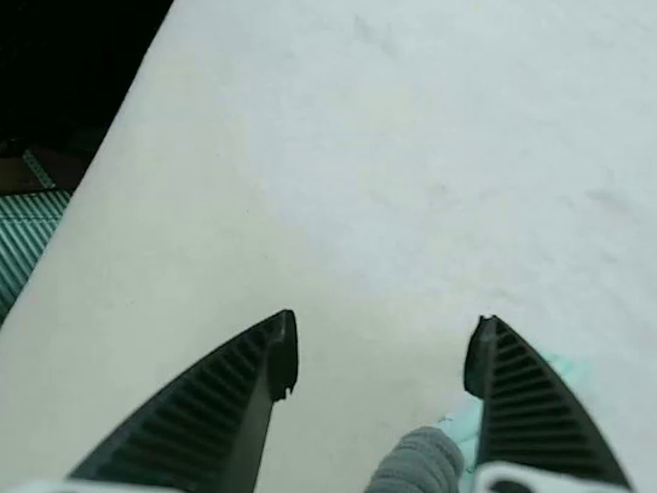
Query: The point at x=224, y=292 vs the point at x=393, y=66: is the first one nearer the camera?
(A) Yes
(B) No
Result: B
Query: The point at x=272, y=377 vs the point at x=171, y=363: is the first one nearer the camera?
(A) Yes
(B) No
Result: A
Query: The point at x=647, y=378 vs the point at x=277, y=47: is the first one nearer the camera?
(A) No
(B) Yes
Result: B
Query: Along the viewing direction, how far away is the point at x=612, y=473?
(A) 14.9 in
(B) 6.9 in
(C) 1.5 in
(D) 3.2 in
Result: D
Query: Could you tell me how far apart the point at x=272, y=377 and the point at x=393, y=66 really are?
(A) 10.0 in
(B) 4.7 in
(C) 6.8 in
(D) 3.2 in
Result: C
